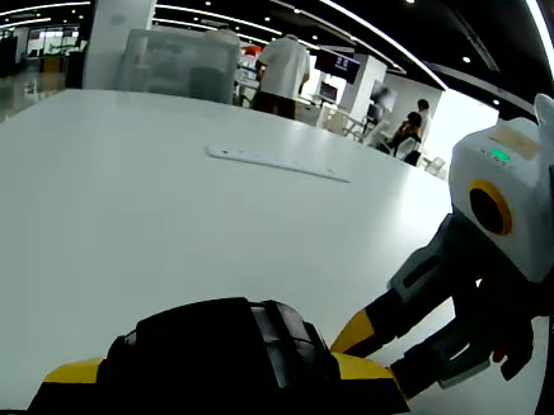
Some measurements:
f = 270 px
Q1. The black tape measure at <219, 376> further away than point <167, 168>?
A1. no

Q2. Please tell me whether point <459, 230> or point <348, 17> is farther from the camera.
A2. Farther: point <348, 17>

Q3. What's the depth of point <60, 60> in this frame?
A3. Roughly 3.41 m.

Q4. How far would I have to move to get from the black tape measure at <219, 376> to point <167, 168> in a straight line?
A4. ~0.32 m

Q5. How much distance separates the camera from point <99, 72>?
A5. Maybe 3.64 m.

